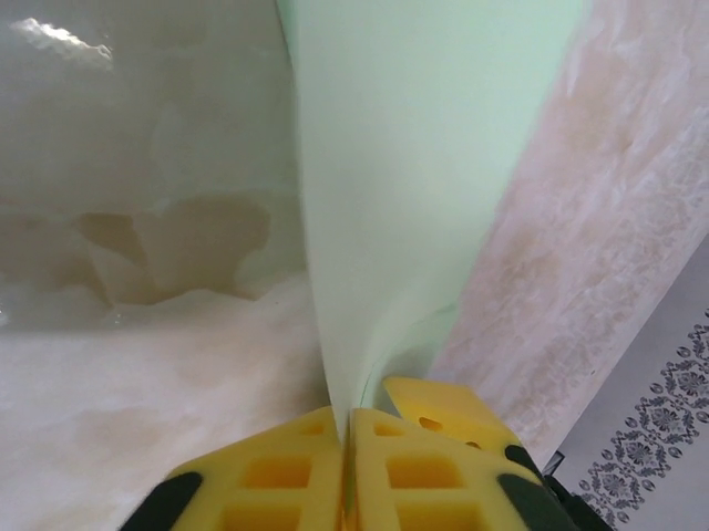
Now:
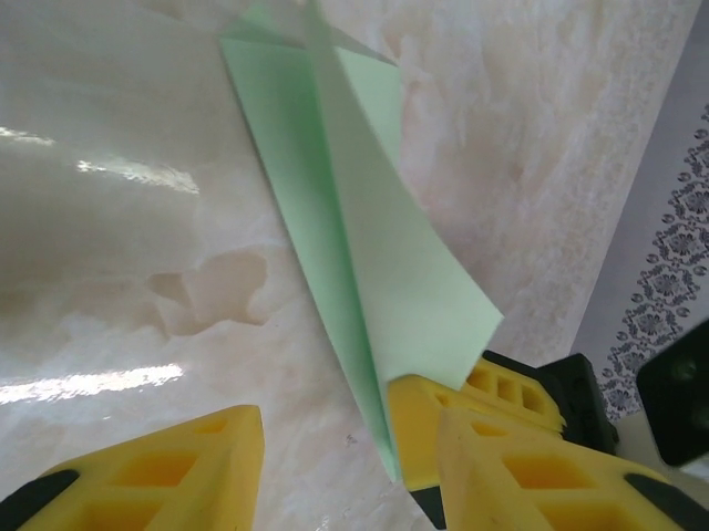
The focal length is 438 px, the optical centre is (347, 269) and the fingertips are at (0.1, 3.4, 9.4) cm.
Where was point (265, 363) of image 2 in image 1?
[252, 346]
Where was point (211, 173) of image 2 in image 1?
[190, 65]
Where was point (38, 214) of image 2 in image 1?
out of view
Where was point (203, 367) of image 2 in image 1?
[163, 347]
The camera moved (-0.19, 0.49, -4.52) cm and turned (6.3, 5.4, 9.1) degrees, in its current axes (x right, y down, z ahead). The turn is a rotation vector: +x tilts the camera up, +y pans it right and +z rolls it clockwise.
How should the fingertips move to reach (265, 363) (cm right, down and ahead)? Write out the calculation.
Same point in image 1: (252, 346)
Lens distortion: small
Without the rotation = (252, 346) rotated by (-6.3, -5.4, -9.1) degrees = (223, 418)
Disparity in y = 418 - 363 = 55 px
Pixels from centre = 418 - 269 = 149 px
Depth = (focal length × move down - pixels from centre × move ahead) / disparity = (438 × 0.49 - 149 × (-4.52)) / 55 = (214.62 - (-673.48)) / 55 = 888.1 / 55 = 16.1 cm
Right of the camera = (x - centre x) × depth / focal length = (265 - 347) × 16.1 / 438 = -3.0 cm
Down from the camera = (y - centre y) × depth / focal length = (363 - 269) × 16.1 / 438 = 3.5 cm
From the fingertips = (right, down, depth) - fingertips = (-3.0, 3.5, 16.1) - (0.1, 3.4, 9.4) = (-3.1, 0.1, 6.7) cm
Would closing now pinch that exact spot? no
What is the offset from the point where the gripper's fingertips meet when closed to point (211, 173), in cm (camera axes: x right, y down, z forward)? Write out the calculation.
Same point in image 1: (190, 65)
Lens distortion: small
Without the rotation = (190, 65) rotated by (-6.3, -5.4, -9.1) degrees = (122, 144)
Disparity in x = 122 - 211 = -89 px
Pixels from centre = 122 - 347 = -225 px
Depth = (focal length × move right - pixels from centre × move ahead) / disparity = (438 × (-0.19) - (-225) × (-4.52)) / (-89) = (-83.22 - 1017) / (-89) = -1100.22 / (-89) = 12.4 cm
Right of the camera = (x - centre x) × depth / focal length = (211 - 347) × 12.4 / 438 = -3.9 cm
Down from the camera = (y - centre y) × depth / focal length = (173 - 269) × 12.4 / 438 = -2.7 cm
From the fingertips = (right, down, depth) - fingertips = (-3.9, -2.7, 12.4) - (0.1, 3.4, 9.4) = (-4.0, -6.1, 3.0) cm
Would closing now pinch that exact spot? no
